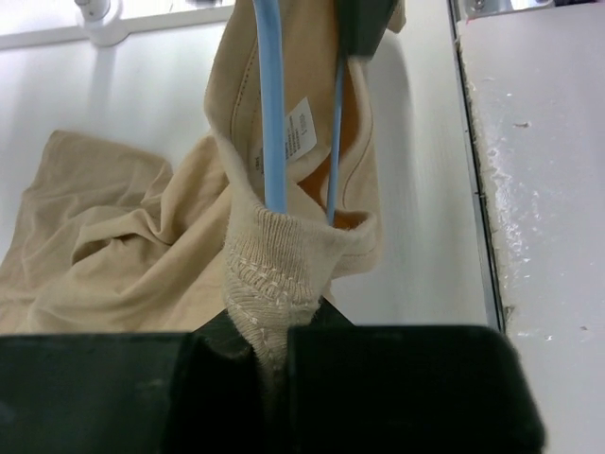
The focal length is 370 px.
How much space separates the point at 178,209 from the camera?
0.333 m

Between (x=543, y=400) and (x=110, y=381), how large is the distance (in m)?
0.338

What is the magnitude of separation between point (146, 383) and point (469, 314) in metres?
0.318

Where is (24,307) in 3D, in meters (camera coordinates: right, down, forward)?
(-0.272, 0.077, 0.354)

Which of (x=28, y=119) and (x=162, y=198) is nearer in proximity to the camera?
(x=162, y=198)

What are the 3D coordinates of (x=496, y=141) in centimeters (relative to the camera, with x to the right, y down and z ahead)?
(17.4, -7.8, 33.5)

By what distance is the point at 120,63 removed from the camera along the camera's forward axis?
42.8 cm

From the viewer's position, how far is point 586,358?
0.924 ft

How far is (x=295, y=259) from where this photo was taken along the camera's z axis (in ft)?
0.264

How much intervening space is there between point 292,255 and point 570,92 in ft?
1.238

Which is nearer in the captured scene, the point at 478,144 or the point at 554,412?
the point at 554,412

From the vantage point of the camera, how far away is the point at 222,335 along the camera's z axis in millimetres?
80

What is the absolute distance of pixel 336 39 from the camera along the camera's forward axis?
169 millimetres

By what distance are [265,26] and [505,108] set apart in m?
0.322

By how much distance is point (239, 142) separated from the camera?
11.7 cm

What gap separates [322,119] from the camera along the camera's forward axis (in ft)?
0.539

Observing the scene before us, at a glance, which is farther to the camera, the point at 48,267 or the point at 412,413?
the point at 48,267

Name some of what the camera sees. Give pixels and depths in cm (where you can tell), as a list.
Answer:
- light-blue hanger (274, 123)
- white label (300, 126): 14.0 cm
- ribbed neck collar (270, 270): 7.9 cm
